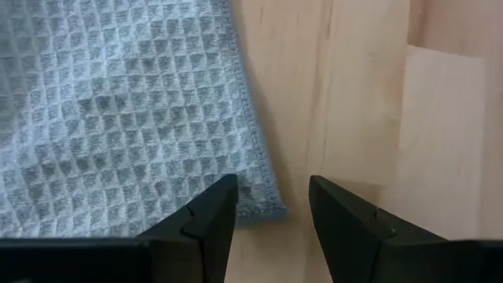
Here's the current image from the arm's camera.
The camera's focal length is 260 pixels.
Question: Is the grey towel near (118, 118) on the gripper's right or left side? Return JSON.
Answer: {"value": "left"}

